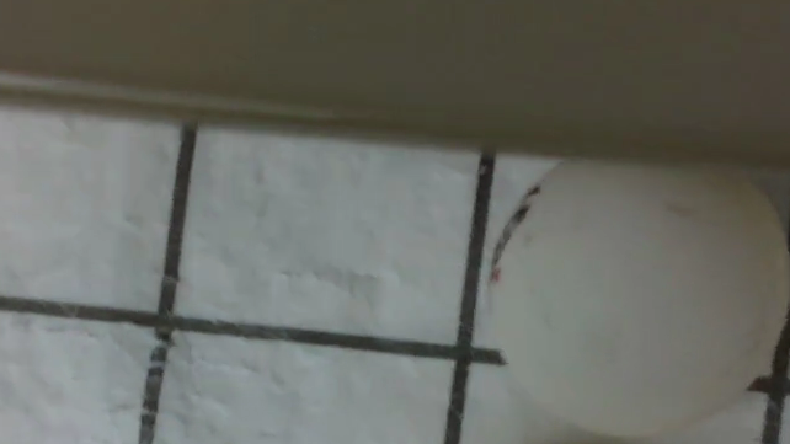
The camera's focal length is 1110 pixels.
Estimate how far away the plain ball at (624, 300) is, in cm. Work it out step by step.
Physical span: about 3.8 cm
Opposite edges: (490, 289), (786, 314)
Span in the image = sqrt((786 - 490)^2 + (314 - 289)^2) = 297 px
Distance = focal length * physical span / span in the image = 1110 * 3.8 / 297 = 14.2 cm
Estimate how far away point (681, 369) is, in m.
0.142
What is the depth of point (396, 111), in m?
0.085
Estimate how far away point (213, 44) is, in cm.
8.6
